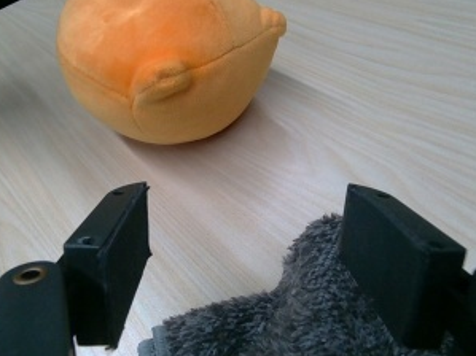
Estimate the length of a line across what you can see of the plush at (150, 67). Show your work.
Real span ≈ 12.1 cm
Edges: (61, 67), (268, 67)
Apparent span = 268 − 61 = 207 px
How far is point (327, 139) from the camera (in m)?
0.23
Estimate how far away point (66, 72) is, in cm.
20.2
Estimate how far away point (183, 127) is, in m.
0.20
